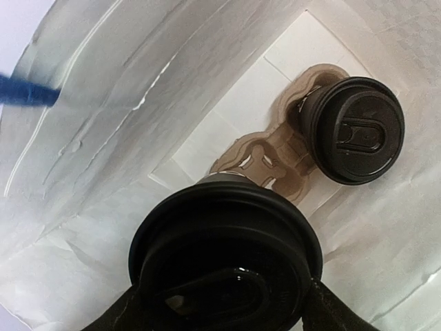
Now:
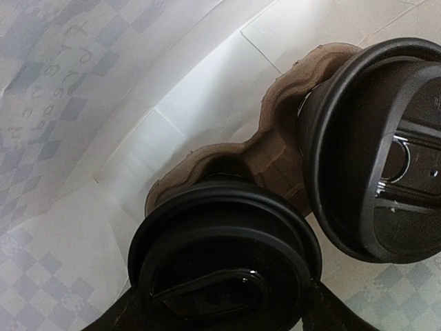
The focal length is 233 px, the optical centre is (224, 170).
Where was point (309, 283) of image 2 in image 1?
on the gripper
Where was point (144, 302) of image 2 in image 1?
on the gripper
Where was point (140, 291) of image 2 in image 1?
on the gripper
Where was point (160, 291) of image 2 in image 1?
on the gripper
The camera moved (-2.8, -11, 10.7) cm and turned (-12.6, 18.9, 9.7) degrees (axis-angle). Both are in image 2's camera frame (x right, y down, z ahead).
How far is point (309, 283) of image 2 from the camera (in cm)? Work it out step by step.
In image 1: it moves with the camera, so can't triangulate
Depth ≈ 7.6 cm
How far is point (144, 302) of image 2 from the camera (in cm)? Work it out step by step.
In image 1: it moves with the camera, so can't triangulate
Depth ≈ 7.6 cm
